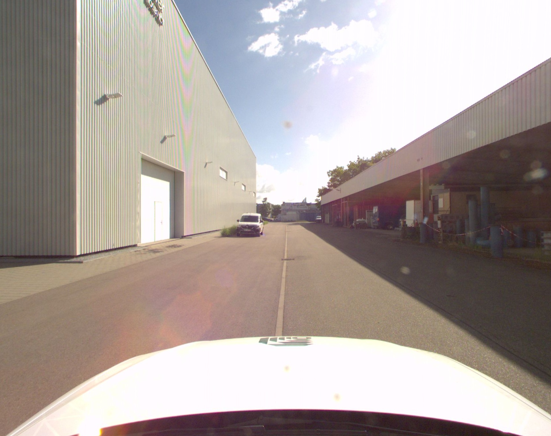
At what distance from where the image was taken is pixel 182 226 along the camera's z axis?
71.0 ft

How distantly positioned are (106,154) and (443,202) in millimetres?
17992

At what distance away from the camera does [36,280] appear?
7.42 meters

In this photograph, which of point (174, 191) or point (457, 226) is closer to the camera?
point (457, 226)

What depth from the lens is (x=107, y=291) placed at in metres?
6.46

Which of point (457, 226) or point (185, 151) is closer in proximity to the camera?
point (457, 226)

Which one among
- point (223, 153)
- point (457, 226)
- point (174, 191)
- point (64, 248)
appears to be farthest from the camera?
point (223, 153)

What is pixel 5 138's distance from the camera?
10.7 meters

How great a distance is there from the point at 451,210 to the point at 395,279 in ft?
43.6

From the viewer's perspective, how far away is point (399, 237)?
19.5 meters

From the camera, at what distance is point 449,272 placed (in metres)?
7.87

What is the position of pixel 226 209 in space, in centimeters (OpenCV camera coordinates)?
(-548, -100, 3637)

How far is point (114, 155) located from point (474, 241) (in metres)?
15.1

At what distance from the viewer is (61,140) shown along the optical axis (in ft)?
35.0

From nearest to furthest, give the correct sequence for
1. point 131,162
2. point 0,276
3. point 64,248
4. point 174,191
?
point 0,276, point 64,248, point 131,162, point 174,191

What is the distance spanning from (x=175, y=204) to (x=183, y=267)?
1285 centimetres

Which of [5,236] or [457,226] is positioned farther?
[457,226]

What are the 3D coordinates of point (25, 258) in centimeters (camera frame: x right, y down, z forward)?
(-833, 132, 1086)

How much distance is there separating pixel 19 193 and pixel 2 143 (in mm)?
1728

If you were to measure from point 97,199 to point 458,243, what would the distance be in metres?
14.4

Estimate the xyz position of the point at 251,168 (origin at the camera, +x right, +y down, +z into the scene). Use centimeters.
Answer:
(-450, -949, 6156)

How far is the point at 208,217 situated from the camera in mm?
28004

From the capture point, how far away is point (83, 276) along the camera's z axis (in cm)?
788
